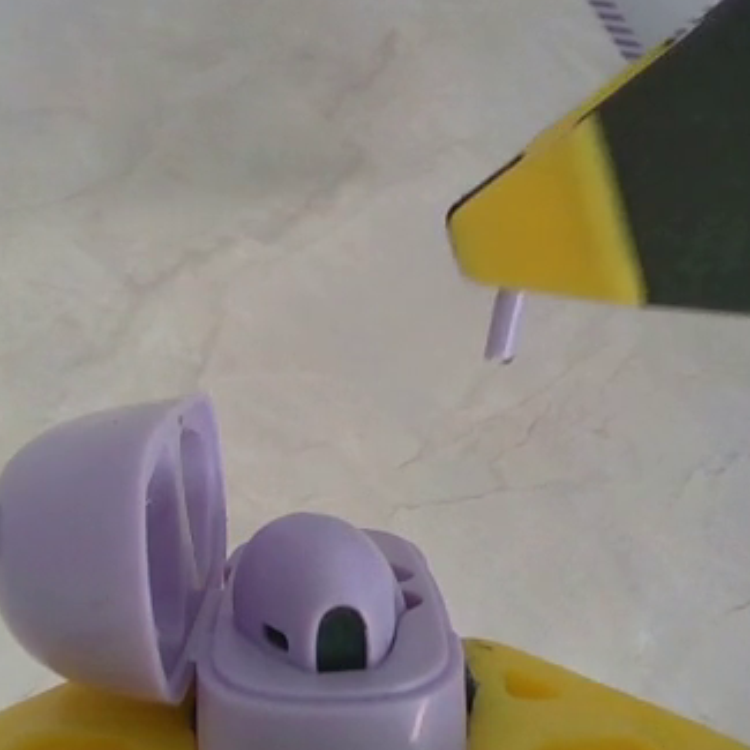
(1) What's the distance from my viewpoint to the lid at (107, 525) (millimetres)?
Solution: 60 millimetres
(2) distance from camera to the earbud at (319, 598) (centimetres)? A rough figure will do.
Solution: 6 centimetres
